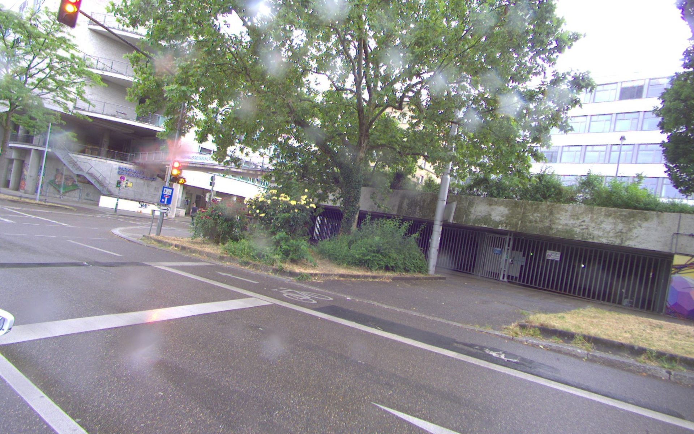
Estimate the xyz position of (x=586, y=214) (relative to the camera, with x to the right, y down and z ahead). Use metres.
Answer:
(10.60, -0.52, 15.86)

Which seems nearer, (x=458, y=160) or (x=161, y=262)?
(x=161, y=262)

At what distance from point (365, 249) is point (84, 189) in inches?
1470

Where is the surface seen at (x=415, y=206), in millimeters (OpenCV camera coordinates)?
(3982, -1155, 21288)

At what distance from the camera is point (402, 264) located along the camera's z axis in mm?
13643

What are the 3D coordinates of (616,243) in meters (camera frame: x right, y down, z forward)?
(11.20, 0.68, 14.93)

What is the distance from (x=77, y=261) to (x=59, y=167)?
39.0 meters

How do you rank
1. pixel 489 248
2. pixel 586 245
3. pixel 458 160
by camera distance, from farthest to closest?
pixel 489 248
pixel 586 245
pixel 458 160

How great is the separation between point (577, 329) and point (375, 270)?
21.9 ft

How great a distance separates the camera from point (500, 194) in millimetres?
18611

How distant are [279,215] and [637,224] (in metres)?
14.5

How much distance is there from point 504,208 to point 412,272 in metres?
7.33

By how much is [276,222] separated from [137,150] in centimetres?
4182

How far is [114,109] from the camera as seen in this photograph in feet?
127

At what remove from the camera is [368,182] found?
21029 millimetres

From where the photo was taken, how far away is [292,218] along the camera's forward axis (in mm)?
11039

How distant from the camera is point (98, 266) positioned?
25.0 feet

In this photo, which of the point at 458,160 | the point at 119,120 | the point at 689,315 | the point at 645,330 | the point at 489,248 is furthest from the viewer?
the point at 119,120

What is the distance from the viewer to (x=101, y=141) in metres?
46.7

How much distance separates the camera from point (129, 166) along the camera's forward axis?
37.7 meters

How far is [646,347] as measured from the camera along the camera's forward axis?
19.7 ft

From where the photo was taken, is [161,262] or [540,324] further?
[161,262]

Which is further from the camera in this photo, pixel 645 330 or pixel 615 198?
pixel 615 198
